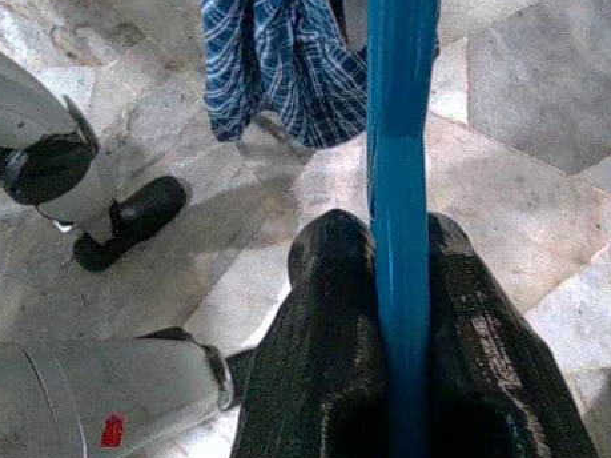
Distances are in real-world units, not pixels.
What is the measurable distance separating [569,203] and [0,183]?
0.731m

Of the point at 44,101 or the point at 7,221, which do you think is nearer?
the point at 44,101

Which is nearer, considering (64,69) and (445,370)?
(445,370)

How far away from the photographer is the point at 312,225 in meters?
0.091

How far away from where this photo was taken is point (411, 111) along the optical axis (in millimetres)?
68

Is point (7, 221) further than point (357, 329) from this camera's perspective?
Yes

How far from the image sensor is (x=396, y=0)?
2.45 inches

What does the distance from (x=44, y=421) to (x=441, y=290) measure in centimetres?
25.7

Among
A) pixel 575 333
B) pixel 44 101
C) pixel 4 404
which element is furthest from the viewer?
pixel 575 333

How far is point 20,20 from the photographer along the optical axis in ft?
3.034

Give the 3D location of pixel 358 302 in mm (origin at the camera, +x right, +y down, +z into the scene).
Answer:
(7, 9, 67)

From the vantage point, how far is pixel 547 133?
0.821m

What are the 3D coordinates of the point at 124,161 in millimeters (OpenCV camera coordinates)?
(-276, -103, 847)

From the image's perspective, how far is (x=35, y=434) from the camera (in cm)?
25.8

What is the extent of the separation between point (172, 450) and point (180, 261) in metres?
0.258

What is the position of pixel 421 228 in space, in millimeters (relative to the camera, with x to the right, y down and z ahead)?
(15, 0, 67)

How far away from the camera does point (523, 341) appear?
62 mm

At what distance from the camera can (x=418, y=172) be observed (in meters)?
0.070

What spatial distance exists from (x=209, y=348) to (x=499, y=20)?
0.721 meters

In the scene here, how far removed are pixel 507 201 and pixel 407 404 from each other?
31.32 inches

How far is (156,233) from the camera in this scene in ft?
2.675

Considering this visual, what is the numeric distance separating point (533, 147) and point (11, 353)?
0.760m

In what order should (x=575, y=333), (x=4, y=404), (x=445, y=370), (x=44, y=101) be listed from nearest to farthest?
(x=445, y=370)
(x=4, y=404)
(x=44, y=101)
(x=575, y=333)
